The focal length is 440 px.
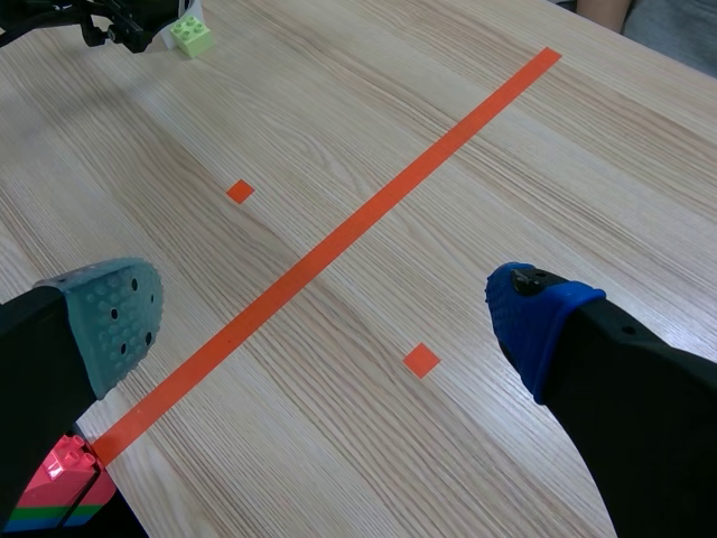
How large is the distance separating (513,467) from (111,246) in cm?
36.4

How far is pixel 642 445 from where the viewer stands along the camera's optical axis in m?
0.07

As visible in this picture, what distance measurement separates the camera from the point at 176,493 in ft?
0.95

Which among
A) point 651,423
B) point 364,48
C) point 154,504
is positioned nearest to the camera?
point 651,423

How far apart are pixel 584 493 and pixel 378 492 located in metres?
0.13

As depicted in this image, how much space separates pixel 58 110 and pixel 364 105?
1.068ft

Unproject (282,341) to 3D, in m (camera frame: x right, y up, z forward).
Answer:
(-0.062, -0.056, 0.331)

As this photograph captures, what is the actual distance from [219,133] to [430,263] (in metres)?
0.24

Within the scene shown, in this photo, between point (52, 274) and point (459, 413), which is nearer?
point (459, 413)

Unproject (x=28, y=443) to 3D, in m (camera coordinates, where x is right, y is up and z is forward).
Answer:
(-0.061, -0.032, 0.078)

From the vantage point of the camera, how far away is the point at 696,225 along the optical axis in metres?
0.35

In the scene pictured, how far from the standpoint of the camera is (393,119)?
0.42 m

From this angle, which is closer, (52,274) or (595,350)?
(595,350)

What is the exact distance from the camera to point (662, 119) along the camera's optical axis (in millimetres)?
397

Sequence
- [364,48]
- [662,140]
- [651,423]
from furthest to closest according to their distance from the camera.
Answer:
[364,48] → [662,140] → [651,423]

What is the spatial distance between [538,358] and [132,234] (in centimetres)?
37.8

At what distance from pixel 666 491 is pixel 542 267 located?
294 mm

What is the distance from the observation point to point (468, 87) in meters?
0.43

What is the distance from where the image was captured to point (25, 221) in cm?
39.7

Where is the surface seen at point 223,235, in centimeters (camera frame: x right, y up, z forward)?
(-12.1, 2.7, 37.5)

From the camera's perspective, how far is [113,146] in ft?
1.41

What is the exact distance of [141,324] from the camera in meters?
0.10
